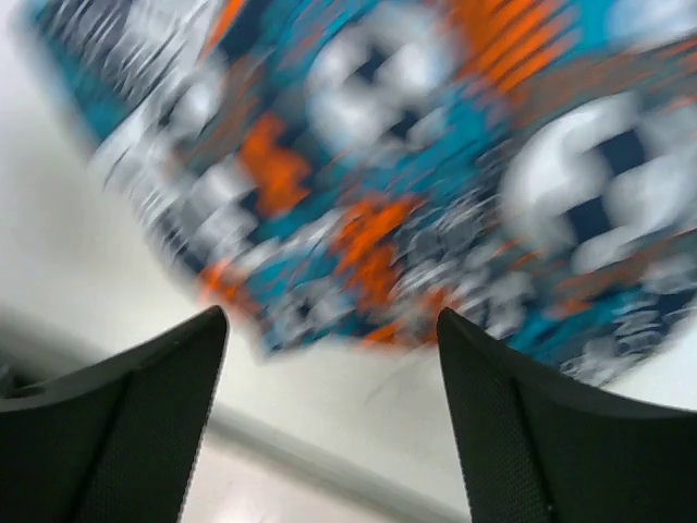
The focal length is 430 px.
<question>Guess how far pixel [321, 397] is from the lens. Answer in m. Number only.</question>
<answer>0.387</answer>
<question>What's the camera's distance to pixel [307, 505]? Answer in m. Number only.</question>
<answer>0.410</answer>
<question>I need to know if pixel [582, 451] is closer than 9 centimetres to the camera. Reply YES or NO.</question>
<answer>YES</answer>
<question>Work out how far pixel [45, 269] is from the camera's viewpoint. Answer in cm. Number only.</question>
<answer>44.2</answer>
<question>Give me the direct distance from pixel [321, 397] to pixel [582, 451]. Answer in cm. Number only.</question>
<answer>34.8</answer>
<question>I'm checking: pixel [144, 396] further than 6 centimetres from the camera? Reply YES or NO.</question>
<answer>YES</answer>
